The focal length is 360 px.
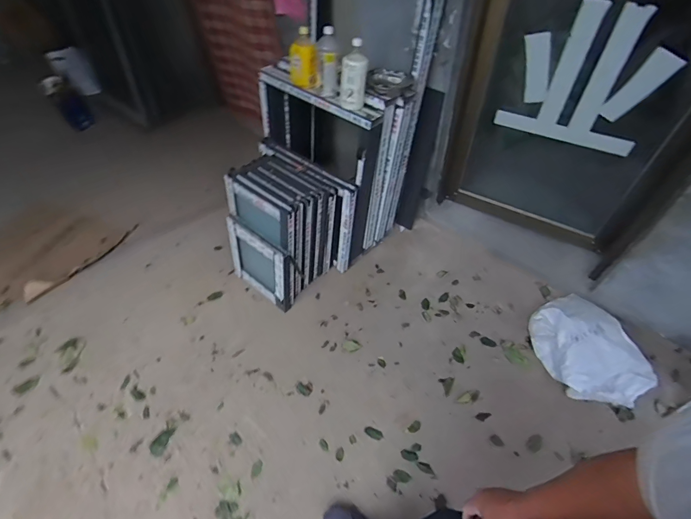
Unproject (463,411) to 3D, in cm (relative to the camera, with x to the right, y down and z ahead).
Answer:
(47.2, 61.0, 144.9)

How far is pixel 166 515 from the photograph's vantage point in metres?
1.27

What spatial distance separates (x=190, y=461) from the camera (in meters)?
1.36

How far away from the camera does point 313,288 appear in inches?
71.82

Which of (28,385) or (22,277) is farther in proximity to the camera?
(22,277)

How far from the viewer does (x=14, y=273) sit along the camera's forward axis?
79.41 inches

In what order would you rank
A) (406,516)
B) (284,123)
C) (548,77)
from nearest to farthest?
(406,516)
(548,77)
(284,123)

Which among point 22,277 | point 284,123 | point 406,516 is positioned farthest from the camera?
point 22,277

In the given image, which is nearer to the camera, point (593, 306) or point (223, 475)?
point (223, 475)

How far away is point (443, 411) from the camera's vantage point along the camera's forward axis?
4.770 ft

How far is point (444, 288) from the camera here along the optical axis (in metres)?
1.81

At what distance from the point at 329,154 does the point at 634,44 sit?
148.3 centimetres

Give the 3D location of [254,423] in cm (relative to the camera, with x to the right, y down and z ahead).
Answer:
(-36.3, 65.0, 143.7)

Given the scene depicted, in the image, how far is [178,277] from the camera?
1.82 meters

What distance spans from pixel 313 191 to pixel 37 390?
143.3cm

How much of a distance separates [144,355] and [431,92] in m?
1.70

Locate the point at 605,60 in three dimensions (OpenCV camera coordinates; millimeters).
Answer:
(951, -729, 1325)

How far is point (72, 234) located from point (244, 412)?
5.589 ft

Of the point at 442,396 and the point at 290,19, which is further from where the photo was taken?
the point at 290,19

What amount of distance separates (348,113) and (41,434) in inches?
68.21

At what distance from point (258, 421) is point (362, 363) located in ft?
1.58

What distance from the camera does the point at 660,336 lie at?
5.116ft

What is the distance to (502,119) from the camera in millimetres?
1612
